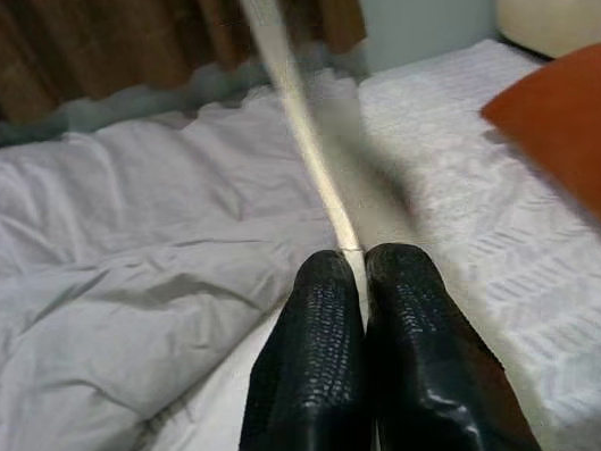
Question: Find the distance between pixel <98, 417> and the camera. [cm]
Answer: 43.7 centimeters.

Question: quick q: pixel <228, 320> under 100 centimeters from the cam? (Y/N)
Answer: Y.

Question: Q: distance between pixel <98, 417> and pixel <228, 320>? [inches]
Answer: 6.1 inches.

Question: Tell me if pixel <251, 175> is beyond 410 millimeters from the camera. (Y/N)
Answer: Y.

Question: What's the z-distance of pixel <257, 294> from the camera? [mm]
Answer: 548 millimeters.

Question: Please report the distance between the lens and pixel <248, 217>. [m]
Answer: 0.734 meters.

